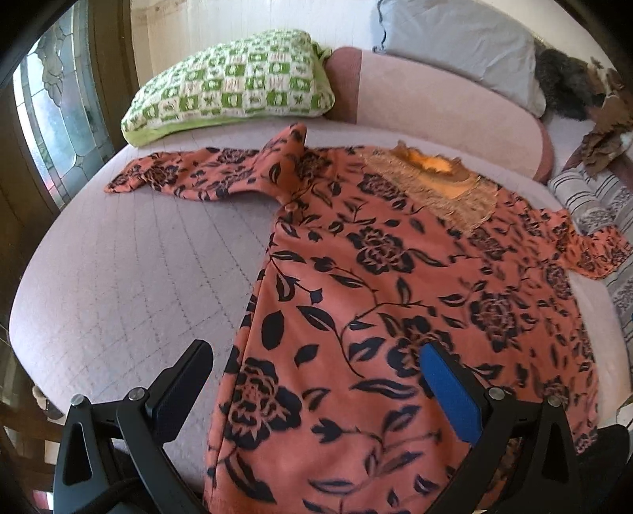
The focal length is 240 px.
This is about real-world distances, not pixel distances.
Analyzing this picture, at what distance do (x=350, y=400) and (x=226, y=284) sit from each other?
0.149m

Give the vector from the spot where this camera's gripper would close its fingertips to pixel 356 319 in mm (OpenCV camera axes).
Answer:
(33, 5, 63)

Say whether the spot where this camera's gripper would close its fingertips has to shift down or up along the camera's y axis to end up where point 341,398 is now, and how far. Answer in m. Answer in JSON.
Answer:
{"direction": "down", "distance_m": 0.058}

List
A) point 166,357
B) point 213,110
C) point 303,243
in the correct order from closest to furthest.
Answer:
point 166,357, point 303,243, point 213,110

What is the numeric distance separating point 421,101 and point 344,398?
26.77 inches

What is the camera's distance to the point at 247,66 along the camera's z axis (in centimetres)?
37.4

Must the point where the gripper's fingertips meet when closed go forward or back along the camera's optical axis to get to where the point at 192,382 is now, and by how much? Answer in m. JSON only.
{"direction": "back", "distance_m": 0.049}

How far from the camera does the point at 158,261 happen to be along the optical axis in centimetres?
22.8

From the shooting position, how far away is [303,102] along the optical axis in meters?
0.436

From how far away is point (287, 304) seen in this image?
0.202 metres

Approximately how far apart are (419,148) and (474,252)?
1.133ft

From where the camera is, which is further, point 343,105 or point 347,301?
point 343,105

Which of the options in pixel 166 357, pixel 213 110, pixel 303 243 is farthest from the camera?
pixel 213 110

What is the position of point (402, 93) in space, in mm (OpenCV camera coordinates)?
(224, -464, 482)

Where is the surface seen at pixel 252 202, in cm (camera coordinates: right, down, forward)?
(-8.2, -8.8, 29.8)

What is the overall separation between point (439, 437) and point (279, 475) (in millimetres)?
123

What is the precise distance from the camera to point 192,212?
0.279 m

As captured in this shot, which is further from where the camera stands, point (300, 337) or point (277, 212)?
point (277, 212)

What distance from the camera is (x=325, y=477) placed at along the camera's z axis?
12.5cm

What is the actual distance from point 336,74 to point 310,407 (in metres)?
0.704

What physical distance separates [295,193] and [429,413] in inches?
10.74

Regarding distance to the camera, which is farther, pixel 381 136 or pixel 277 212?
pixel 381 136

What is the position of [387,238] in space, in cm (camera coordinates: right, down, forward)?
(8.0, -3.7, 26.5)

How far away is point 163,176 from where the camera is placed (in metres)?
0.313

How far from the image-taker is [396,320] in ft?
0.636

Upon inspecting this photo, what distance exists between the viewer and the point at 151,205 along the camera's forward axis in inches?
11.36

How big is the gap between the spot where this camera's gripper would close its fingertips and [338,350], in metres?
0.060
